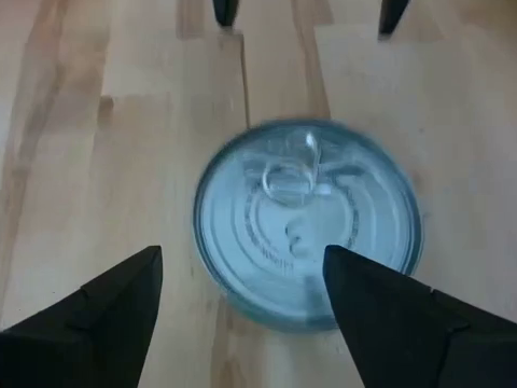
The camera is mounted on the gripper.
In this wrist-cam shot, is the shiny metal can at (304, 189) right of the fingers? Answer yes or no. Yes.
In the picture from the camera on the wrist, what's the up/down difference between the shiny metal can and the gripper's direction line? Target offset 0.010 m up.
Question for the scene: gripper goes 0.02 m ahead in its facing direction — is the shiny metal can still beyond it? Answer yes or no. Yes.
